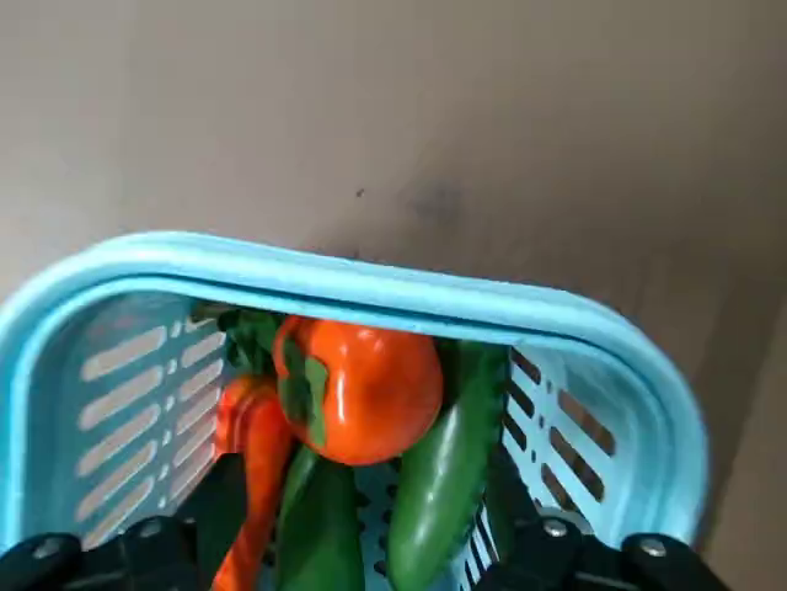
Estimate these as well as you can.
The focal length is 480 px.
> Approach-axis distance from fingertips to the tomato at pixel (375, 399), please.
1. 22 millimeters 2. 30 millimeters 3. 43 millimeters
3
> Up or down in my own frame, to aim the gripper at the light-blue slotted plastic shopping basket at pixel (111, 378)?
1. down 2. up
2
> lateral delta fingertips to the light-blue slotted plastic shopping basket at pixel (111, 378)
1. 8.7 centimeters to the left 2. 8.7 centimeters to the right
1
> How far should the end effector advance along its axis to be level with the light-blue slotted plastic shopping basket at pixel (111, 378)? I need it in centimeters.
0.7 centimeters.
